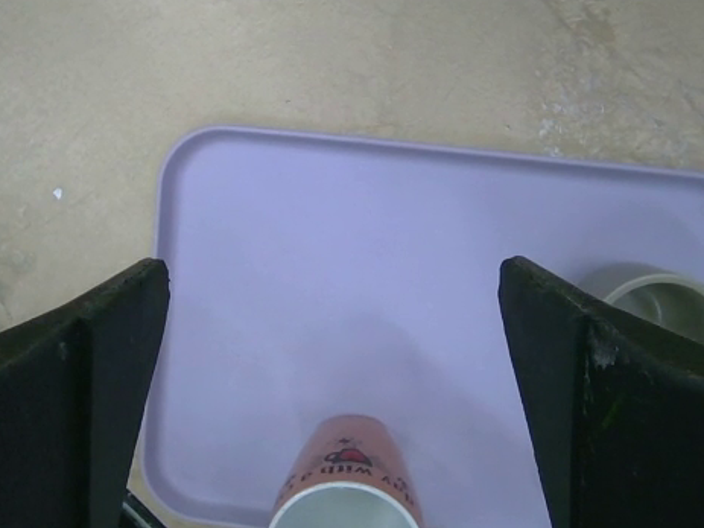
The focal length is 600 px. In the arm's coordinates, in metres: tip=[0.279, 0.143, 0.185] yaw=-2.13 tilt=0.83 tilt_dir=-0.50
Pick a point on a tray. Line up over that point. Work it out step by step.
Tray: at (335, 260)
Going straight down, the gripper lands at: (354, 211)
Offset right in the picture ≈ -0.010 m
Offset up in the picture ≈ -0.027 m
Picture right, in the arm's axes = (cos(yaw), sin(yaw)) = (cos(-2.13), sin(-2.13)) = (-0.531, -0.848)
Picture up, in the arm's axes = (-sin(yaw), cos(yaw)) = (0.848, -0.531)
Move = offset right × picture right + offset up × picture up = -0.010 × (-0.531, -0.848) + (-0.027) × (0.848, -0.531) = (-0.018, 0.023) m
Goal = tip + move = (0.279, 0.143) + (-0.018, 0.023) = (0.261, 0.166) m
Distance to move = √((-0.018)² + 0.023²) = 0.029 m
Lined up before moving (within 0.02 m)? 0.029 ≥ 0.02, so no
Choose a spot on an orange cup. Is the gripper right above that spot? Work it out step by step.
Orange cup: at (345, 507)
Going straight down, the gripper lands at: (354, 211)
Offset right in the picture ≈ -0.004 m
Offset up in the picture ≈ -0.157 m
Picture right, in the arm's axes = (cos(yaw), sin(yaw)) = (cos(-2.13), sin(-2.13)) = (-0.531, -0.848)
Picture up, in the arm's axes = (-sin(yaw), cos(yaw)) = (0.848, -0.531)
Move = offset right × picture right + offset up × picture up = -0.004 × (-0.531, -0.848) + (-0.157) × (0.848, -0.531) = (-0.131, 0.087) m
Goal = tip + move = (0.279, 0.143) + (-0.131, 0.087) = (0.148, 0.230) m
Distance to move = √((-0.131)² + 0.087²) = 0.157 m
Lined up (within 0.02 m)? 0.157 ≥ 0.02, so no
